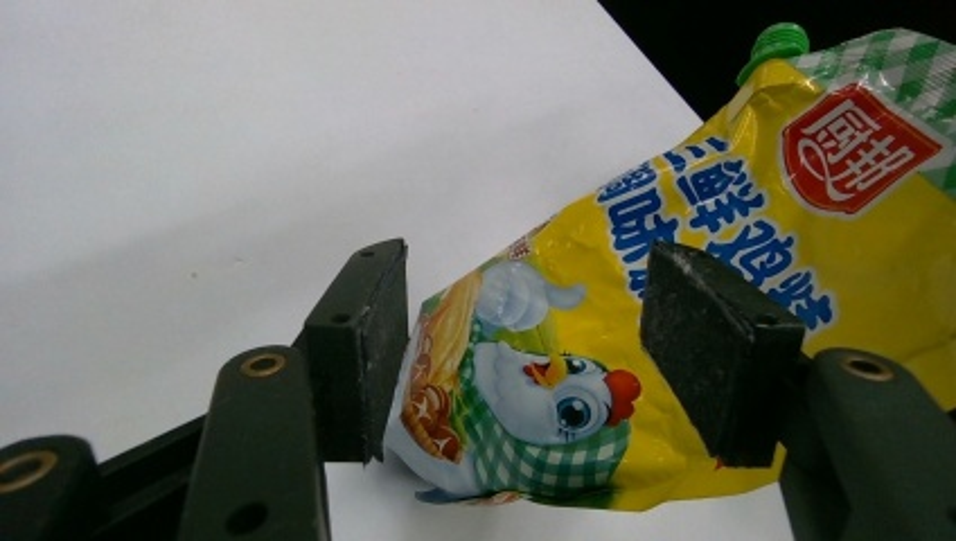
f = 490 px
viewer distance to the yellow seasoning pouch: 5 inches
